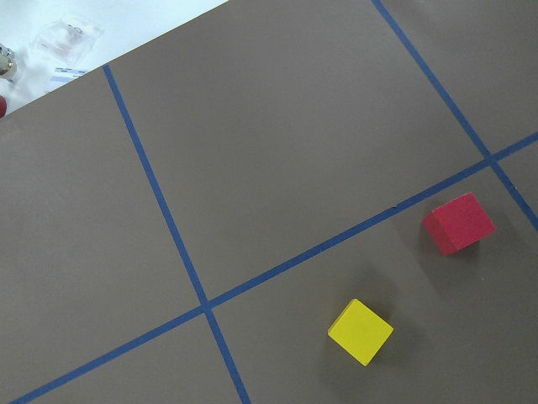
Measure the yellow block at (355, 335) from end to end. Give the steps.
True size: about 4.9 cm
Edge pixels: (345, 349), (374, 313)
Apparent size = sqrt((374 - 345)^2 + (349 - 313)^2) = 46 px
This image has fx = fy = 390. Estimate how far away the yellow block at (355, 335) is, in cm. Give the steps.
Distance from the camera = focal length * true size / apparent size = 390 * 4.9 / 46 = 41.5 cm
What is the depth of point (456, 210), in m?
0.431
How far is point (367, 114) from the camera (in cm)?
52.5
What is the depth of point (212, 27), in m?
0.590
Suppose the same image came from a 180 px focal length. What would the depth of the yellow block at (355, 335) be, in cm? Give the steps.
Distance from the camera = focal length * true size / apparent size = 180 * 4.9 / 46 = 19.2 cm
